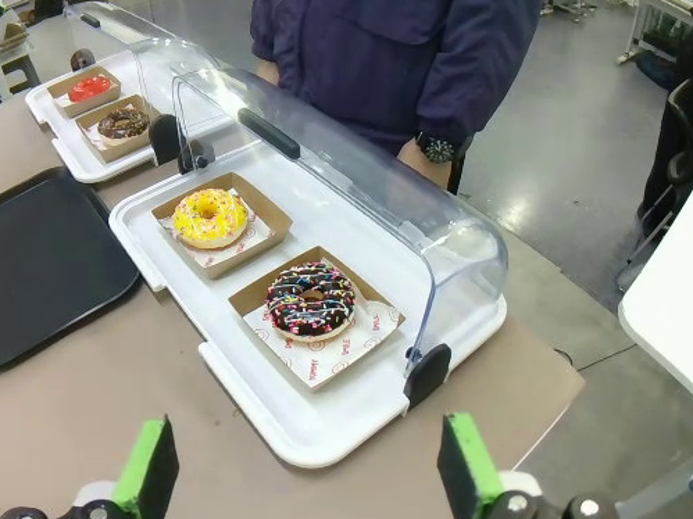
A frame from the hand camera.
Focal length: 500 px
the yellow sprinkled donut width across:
9.5 cm
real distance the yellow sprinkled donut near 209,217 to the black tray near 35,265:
25.4 cm
